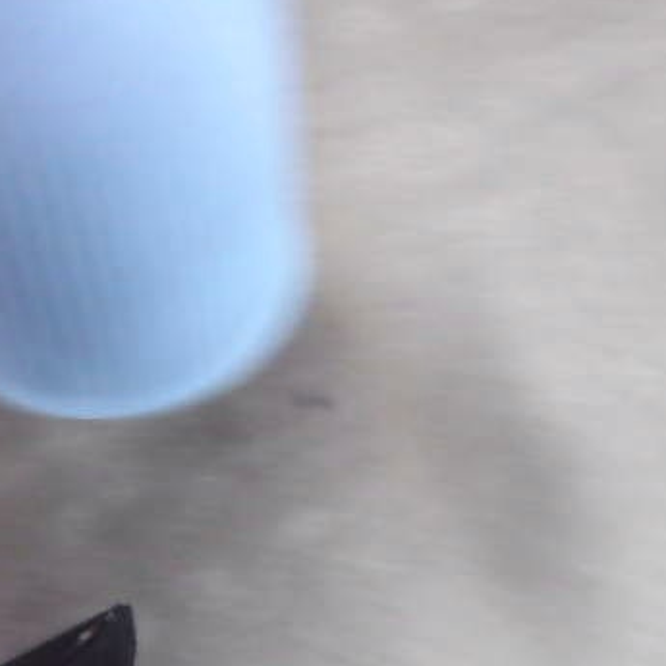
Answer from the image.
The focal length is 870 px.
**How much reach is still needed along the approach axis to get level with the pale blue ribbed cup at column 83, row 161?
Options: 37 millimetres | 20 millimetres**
20 millimetres

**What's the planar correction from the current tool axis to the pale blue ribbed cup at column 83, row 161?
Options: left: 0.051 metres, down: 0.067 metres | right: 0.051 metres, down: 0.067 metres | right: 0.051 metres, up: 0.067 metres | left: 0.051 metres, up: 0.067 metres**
left: 0.051 metres, up: 0.067 metres

